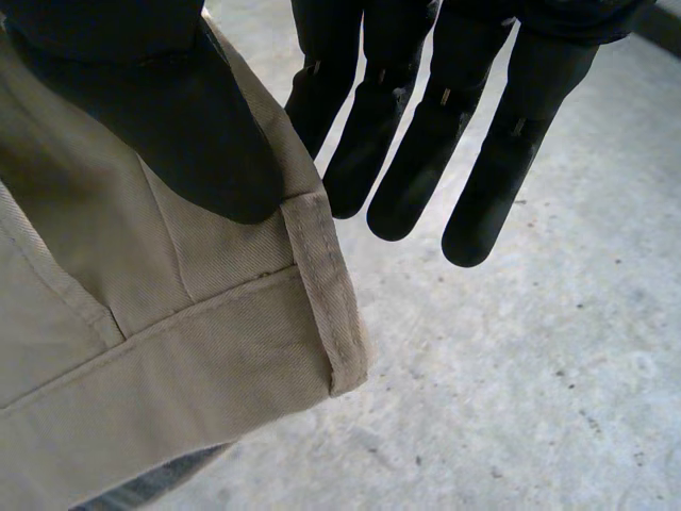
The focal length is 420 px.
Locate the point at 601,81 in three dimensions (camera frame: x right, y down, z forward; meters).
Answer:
(0.639, -0.411, 1.001)

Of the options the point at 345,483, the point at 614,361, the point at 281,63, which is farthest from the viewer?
the point at 281,63

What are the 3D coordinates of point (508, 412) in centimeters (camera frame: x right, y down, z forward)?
(24.9, 23.3, 60.5)

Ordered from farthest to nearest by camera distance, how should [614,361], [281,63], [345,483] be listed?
[281,63] > [614,361] > [345,483]

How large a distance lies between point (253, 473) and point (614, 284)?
67.4cm

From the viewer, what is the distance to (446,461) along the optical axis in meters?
0.563

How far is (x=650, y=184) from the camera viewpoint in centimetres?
86.9

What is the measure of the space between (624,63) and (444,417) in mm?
1017

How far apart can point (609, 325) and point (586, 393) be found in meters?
0.136

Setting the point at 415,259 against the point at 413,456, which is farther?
the point at 415,259

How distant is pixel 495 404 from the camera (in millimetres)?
608

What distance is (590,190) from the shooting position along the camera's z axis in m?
0.843

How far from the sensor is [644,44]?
1.090m

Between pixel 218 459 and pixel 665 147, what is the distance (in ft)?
3.573

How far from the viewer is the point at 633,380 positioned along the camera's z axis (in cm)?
65.6

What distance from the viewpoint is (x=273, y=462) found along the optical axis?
53.7 cm

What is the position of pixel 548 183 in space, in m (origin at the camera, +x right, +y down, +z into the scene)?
(0.426, -0.138, 0.839)

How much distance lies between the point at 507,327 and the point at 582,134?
523mm

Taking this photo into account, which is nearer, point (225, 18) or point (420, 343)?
point (420, 343)

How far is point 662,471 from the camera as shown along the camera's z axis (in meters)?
0.595

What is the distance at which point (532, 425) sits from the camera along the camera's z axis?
0.602m

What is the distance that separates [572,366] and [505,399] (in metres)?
0.133

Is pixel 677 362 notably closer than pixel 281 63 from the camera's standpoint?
Yes
